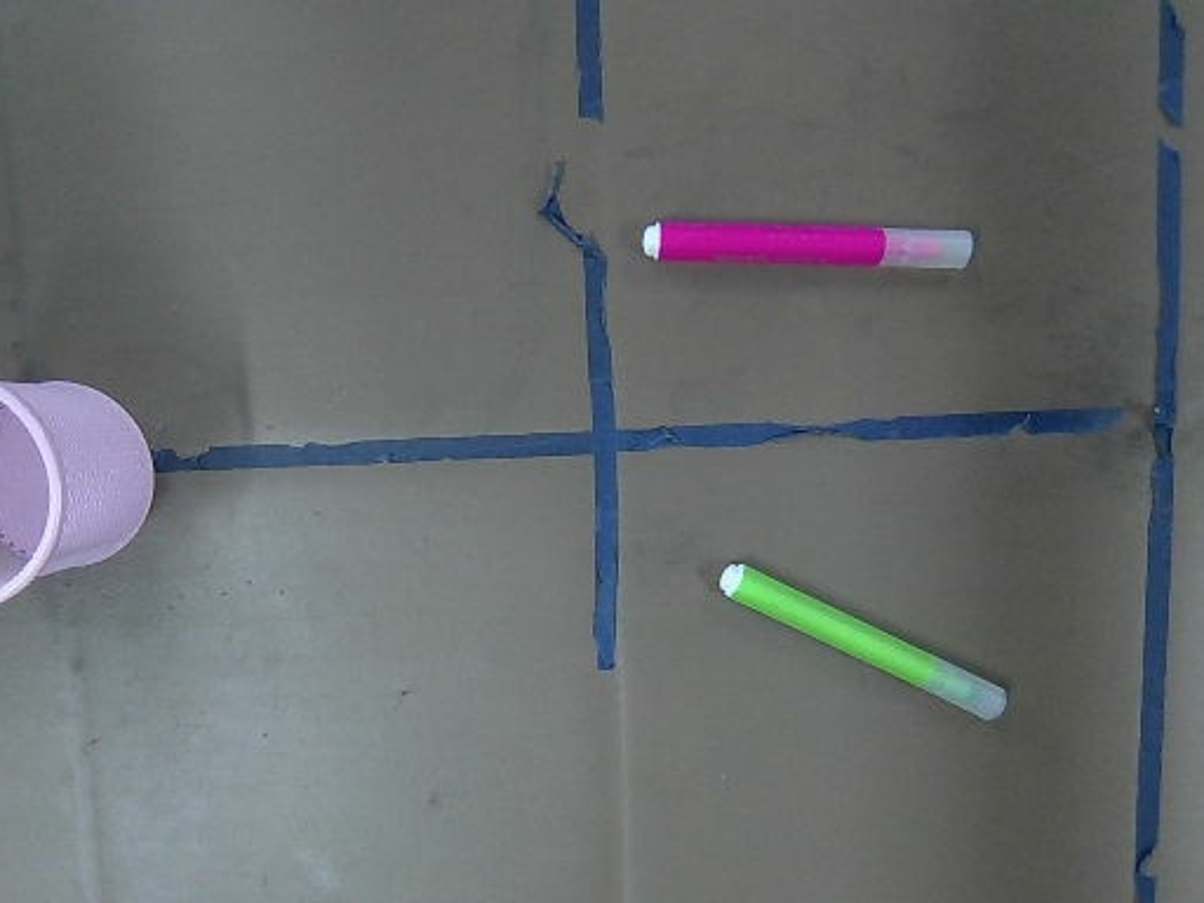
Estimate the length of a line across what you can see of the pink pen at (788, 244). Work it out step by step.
Physical span ≈ 13.6 cm
Edge pixels: (640, 240), (972, 249)
Span in the image = sqrt((972 - 640)^2 + (249 - 240)^2) = 332 px
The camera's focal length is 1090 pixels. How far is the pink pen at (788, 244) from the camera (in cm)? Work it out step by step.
Distance = focal length * physical span / span in the image = 1090 * 13.6 / 332 = 44.7 cm
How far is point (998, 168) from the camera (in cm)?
45.1
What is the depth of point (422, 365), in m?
0.47
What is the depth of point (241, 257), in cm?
47.0
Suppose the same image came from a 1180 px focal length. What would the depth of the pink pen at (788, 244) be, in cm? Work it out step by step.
Distance = focal length * physical span / span in the image = 1180 * 13.6 / 332 = 48.3 cm
